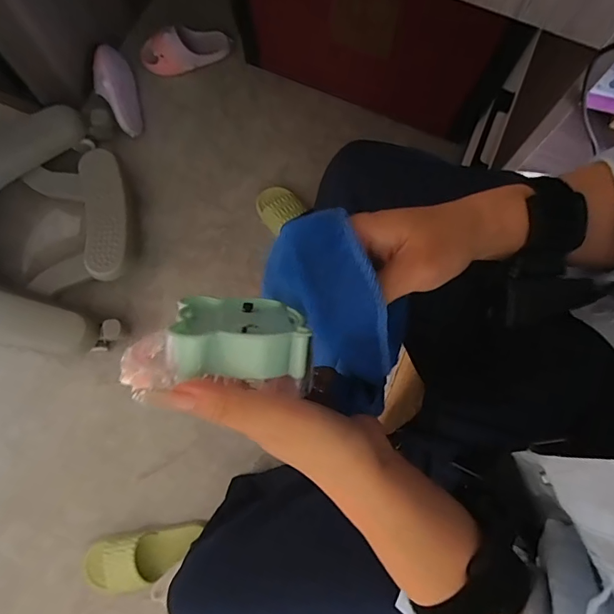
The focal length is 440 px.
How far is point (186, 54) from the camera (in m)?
1.065
